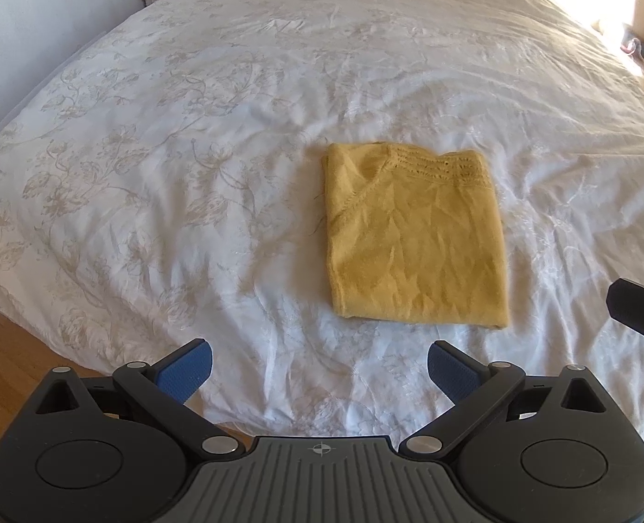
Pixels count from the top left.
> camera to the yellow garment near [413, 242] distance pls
356 mm
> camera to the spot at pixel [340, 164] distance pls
404 mm
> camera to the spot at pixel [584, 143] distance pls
476 mm
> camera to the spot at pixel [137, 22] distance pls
705 mm
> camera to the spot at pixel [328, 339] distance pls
330 mm
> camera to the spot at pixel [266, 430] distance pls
296 mm
